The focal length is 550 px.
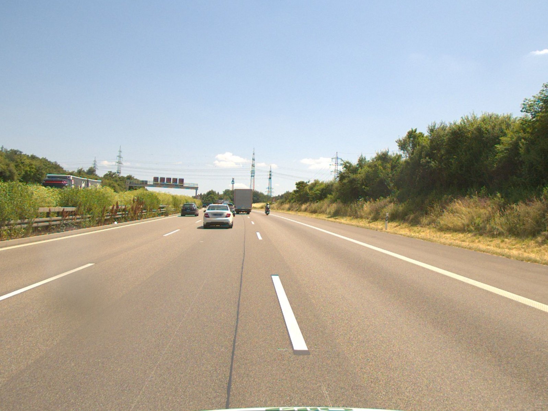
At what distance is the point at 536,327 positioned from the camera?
7226 millimetres

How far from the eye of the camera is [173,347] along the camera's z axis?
5.94m

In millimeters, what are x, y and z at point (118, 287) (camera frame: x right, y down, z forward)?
(-2802, 1416, 10023)

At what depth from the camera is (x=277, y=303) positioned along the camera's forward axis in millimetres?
8653

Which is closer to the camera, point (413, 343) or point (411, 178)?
point (413, 343)

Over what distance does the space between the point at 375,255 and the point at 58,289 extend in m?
9.98

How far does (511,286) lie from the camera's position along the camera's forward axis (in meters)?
10.8

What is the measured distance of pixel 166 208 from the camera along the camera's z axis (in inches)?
2402

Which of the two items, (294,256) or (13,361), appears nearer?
(13,361)

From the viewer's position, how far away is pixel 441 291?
33.1ft

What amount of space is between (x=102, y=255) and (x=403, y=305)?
10309 millimetres

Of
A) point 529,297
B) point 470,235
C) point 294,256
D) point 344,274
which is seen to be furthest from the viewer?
point 470,235

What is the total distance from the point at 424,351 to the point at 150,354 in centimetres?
287

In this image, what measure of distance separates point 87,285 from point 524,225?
18844 mm

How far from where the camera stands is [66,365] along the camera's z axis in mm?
5207

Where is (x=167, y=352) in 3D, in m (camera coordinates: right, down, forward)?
(-1.14, 1.50, 5.96)

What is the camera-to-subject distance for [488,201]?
30070mm

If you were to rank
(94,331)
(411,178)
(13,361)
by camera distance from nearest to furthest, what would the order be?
(13,361) → (94,331) → (411,178)

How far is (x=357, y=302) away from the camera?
8.86 metres

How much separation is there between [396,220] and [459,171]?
21.8 ft

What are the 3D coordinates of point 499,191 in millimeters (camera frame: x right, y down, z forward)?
(13245, -793, 32402)

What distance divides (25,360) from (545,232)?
2025cm

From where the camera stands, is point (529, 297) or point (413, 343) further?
point (529, 297)
